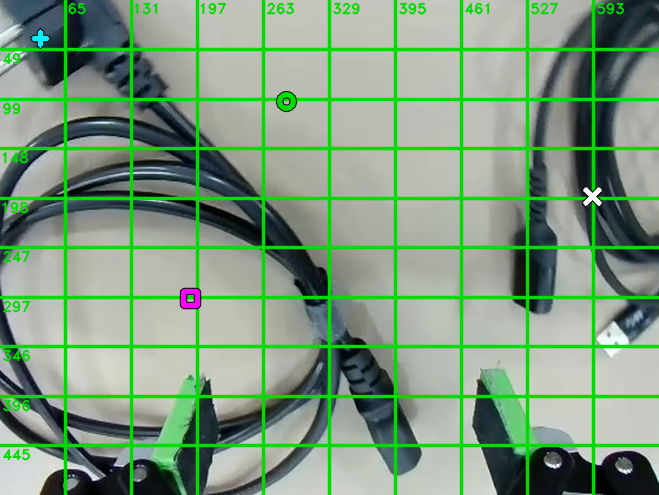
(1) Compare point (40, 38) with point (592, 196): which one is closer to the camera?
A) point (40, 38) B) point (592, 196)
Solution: A
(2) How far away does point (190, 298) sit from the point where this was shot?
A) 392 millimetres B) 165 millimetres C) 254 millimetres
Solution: B
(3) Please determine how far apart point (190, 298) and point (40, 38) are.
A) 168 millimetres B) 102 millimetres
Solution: B
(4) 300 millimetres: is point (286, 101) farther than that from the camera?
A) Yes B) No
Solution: B
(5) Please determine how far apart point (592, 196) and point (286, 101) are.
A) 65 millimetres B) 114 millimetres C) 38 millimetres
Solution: B
